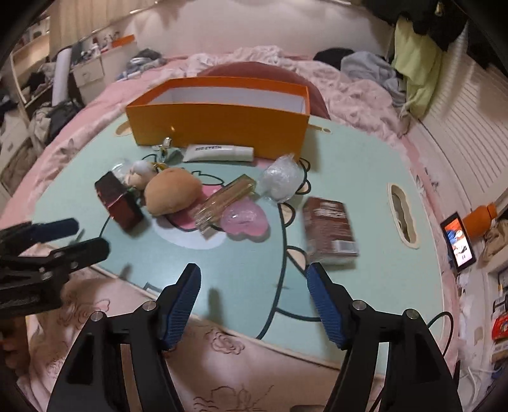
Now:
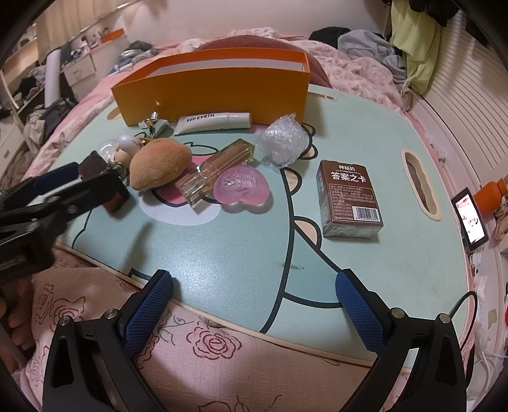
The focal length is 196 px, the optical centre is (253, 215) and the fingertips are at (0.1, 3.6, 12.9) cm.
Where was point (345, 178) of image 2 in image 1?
[327, 214]
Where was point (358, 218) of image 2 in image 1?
[337, 250]
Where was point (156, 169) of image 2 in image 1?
[171, 198]
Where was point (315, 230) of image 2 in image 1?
[304, 258]
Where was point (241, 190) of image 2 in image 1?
[244, 222]
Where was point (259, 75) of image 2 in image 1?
[262, 116]
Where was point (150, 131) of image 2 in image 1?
[161, 154]
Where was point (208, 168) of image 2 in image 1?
[216, 200]
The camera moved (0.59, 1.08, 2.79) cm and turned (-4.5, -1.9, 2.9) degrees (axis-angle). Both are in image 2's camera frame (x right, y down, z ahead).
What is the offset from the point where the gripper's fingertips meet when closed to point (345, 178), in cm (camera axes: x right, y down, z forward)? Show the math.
Same point in image 1: (327, 214)
Lens distortion: too large to triangulate
Estimated depth: about 12.9 cm
Right of the camera: about 6.6 cm
Down from the camera: about -2.7 cm
From the fingertips = (right, down, depth) - fingertips = (6.6, -2.7, 12.9) - (0.1, 3.6, 12.9) = (6.5, -6.3, 0.0) cm
Between the fingers? no
